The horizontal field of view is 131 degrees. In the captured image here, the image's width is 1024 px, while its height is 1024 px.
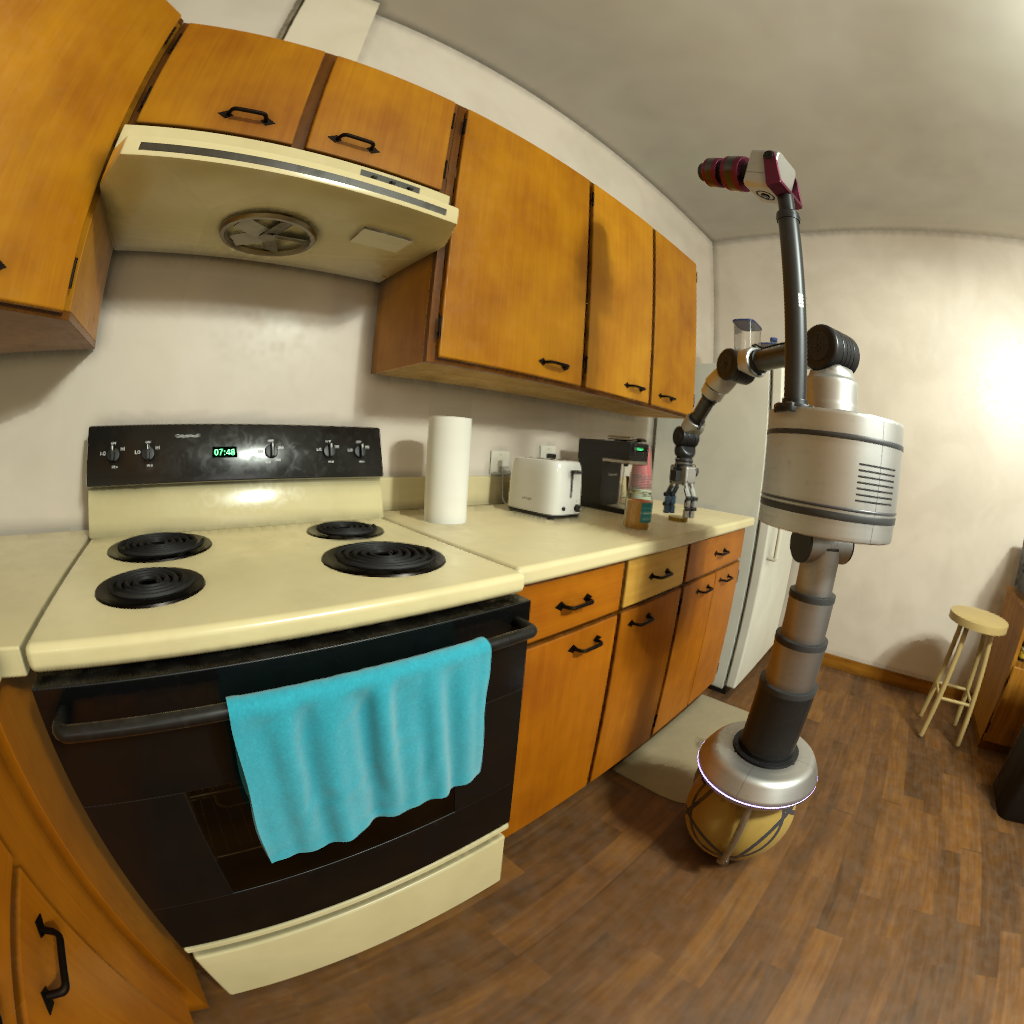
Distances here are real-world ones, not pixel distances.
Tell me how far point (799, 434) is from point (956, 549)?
202.1cm

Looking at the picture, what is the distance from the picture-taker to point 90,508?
0.655 metres

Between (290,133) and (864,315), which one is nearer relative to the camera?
(290,133)

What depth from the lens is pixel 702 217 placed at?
7.242ft

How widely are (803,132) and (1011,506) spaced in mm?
2134

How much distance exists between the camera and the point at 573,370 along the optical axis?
1.264 metres

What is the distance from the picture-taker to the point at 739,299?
2446mm

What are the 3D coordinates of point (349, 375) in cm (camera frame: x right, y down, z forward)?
(-44.6, -37.4, 113.6)

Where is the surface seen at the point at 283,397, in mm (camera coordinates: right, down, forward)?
(-586, -294, 1023)

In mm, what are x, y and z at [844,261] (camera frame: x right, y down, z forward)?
(2002, -1508, 1875)

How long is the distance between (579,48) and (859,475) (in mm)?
1732

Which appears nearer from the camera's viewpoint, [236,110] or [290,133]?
[236,110]

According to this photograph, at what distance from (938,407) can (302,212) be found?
9.460ft

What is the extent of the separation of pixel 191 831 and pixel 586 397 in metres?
1.534

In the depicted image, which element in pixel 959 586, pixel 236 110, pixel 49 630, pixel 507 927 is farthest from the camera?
pixel 959 586

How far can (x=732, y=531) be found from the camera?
155.6 centimetres

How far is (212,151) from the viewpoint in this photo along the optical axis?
433 mm

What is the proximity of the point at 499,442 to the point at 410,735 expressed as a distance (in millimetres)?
1135

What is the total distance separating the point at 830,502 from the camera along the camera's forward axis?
2.388 ft

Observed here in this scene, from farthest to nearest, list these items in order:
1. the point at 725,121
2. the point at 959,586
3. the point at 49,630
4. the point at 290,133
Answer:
1. the point at 959,586
2. the point at 725,121
3. the point at 290,133
4. the point at 49,630

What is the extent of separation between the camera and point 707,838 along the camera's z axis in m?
0.909

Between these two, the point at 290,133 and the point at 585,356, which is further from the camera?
the point at 585,356

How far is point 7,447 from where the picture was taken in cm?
53.8
